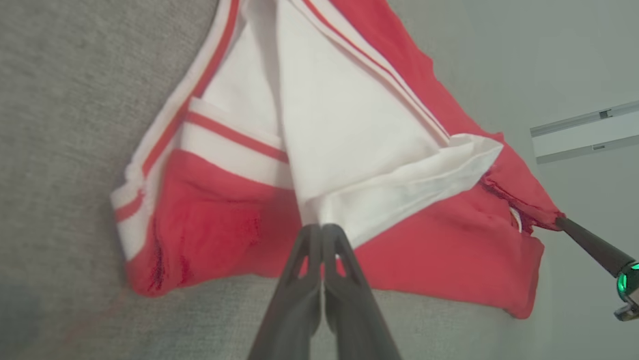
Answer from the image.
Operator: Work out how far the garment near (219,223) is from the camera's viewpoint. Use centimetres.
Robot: 12.2cm
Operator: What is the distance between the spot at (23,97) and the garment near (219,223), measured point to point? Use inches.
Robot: 2.6in
